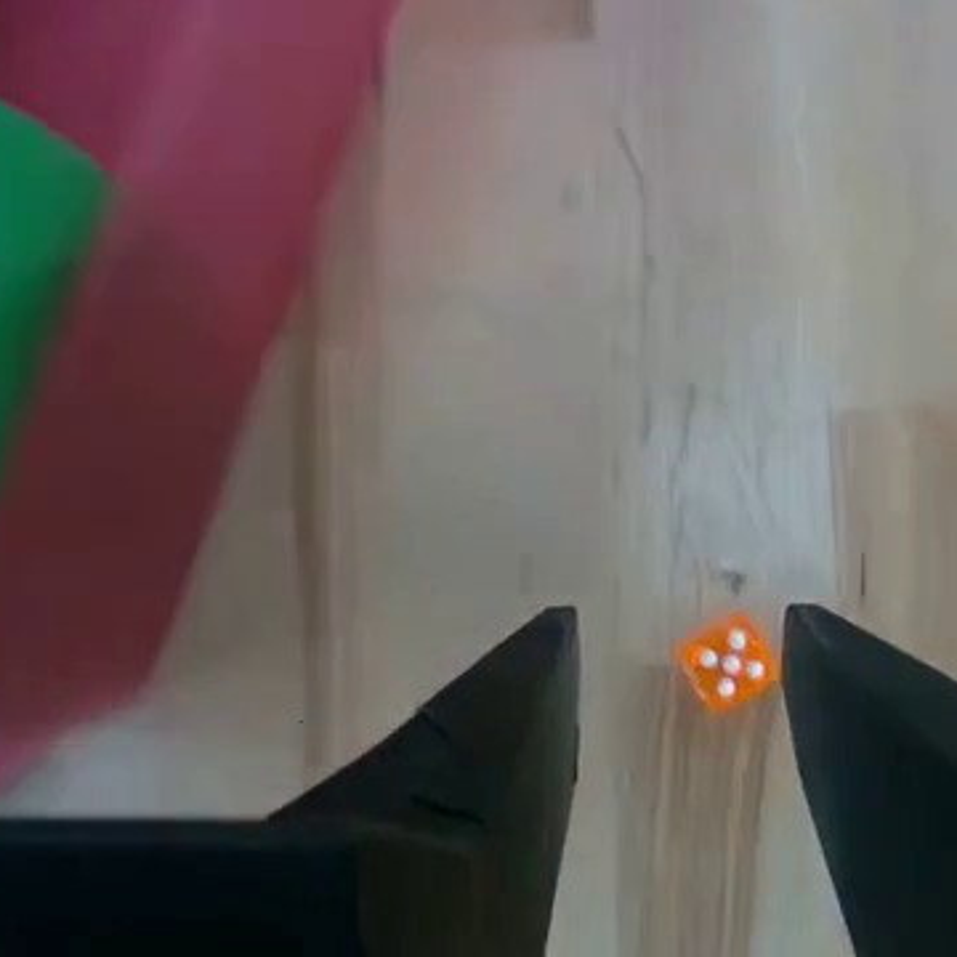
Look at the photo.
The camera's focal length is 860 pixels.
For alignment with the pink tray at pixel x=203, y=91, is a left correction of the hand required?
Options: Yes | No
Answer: Yes
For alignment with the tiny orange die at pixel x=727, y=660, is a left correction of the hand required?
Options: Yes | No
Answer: No
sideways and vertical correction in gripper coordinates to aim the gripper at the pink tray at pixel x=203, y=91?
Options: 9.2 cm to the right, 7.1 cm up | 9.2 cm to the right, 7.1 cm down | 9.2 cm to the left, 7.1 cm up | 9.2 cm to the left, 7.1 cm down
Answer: 9.2 cm to the left, 7.1 cm up
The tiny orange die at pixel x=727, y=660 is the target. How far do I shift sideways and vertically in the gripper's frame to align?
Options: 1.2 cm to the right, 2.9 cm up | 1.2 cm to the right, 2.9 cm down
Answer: 1.2 cm to the right, 2.9 cm down
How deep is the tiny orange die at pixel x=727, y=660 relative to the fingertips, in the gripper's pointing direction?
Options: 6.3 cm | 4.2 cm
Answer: 4.2 cm
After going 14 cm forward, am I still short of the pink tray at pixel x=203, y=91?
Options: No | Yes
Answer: No
